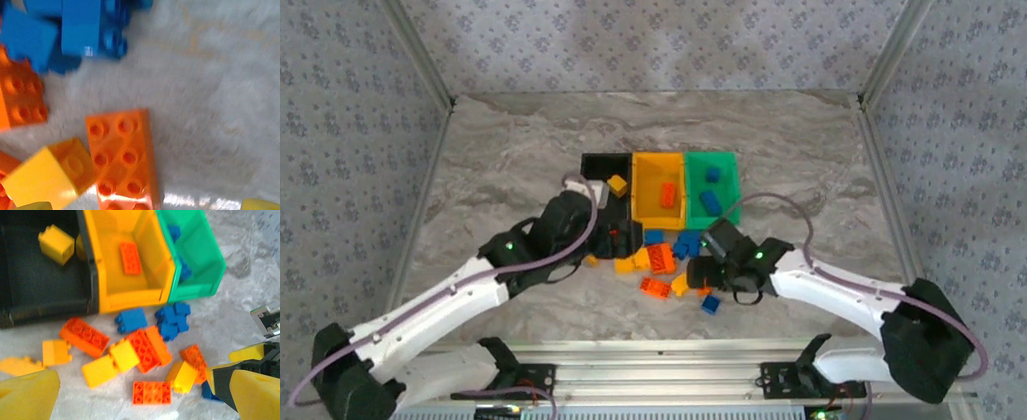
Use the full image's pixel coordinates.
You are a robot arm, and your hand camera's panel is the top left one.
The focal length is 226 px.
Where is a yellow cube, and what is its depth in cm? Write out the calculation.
Position in the image: (48, 175)
Edges: (33, 155), (71, 202)
Apparent size = sqrt((71 - 33)**2 + (202 - 155)**2) = 60 px
True size ~ 3.2 cm
Depth = focal length * true size / apparent size = 226 * 3.2 / 60 = 12.1 cm
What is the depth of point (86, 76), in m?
0.139
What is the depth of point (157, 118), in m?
0.133
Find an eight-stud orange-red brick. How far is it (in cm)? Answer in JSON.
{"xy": [125, 166], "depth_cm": 11.9}
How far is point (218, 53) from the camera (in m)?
0.121
